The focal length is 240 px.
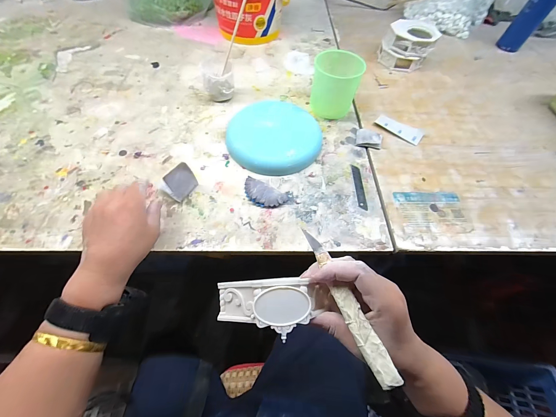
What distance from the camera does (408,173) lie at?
454 mm

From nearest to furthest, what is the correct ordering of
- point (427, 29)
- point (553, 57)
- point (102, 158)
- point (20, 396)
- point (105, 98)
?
point (20, 396), point (102, 158), point (105, 98), point (427, 29), point (553, 57)

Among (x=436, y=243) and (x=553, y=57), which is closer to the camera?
(x=436, y=243)

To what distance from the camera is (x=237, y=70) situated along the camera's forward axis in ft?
1.960

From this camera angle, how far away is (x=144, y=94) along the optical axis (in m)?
0.542

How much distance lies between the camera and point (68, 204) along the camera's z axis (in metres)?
0.390

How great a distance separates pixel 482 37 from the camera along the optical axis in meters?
0.745

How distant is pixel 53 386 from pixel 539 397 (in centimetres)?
115.2

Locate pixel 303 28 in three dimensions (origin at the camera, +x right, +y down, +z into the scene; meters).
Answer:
(0.077, -0.549, 0.736)

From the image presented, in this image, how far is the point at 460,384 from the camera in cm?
22.7

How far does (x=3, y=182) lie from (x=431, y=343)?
1.558 metres

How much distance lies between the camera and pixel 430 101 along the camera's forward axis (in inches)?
22.74

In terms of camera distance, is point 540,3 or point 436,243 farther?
point 540,3

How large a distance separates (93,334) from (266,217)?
0.252m

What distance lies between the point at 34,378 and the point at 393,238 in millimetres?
441

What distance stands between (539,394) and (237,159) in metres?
1.080

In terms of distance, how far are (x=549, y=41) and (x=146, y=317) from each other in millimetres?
1712

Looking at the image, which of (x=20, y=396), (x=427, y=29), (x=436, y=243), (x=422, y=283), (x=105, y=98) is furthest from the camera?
(x=422, y=283)

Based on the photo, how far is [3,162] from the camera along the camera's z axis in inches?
16.85

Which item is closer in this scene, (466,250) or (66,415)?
(66,415)

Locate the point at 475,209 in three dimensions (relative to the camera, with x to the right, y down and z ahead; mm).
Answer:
(341, 2, 417)

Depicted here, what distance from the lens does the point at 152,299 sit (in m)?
1.057

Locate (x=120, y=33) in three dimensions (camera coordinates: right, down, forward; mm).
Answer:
(-441, -489, 675)
